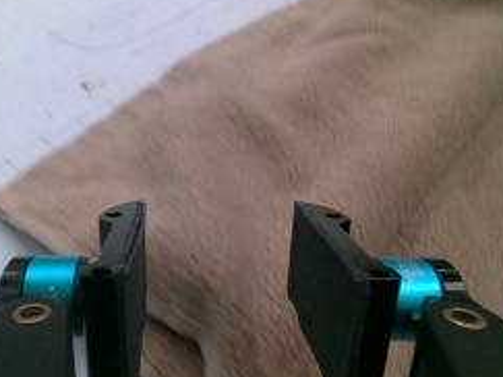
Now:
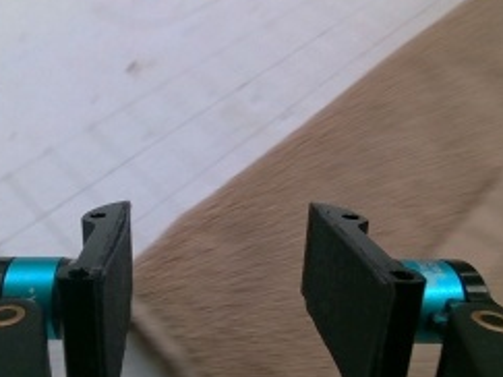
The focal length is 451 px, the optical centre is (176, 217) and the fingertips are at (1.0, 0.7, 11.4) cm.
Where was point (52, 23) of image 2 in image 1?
[12, 49]
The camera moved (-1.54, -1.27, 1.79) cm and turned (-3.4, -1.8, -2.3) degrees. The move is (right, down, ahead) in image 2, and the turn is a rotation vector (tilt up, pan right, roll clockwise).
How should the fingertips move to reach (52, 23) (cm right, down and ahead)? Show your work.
In image 1: (12, 49)
Lens distortion: small, but there's too little parallax to triangulate reliably
Depth by eye ≈ 22.4 cm
Right of the camera = (x - centre x) · depth / focal length = (52 - 176) · 22.4 / 451 = -6.2 cm
Down from the camera = (y - centre y) · depth / focal length = (23 - 217) · 22.4 / 451 = -9.6 cm
From the fingertips = (right, down, depth) - fingertips = (-6.2, -9.6, 22.4) - (1.0, 0.7, 11.4) = (-7.2, -10.3, 11.0) cm
Would the fingertips close on that exact spot? no
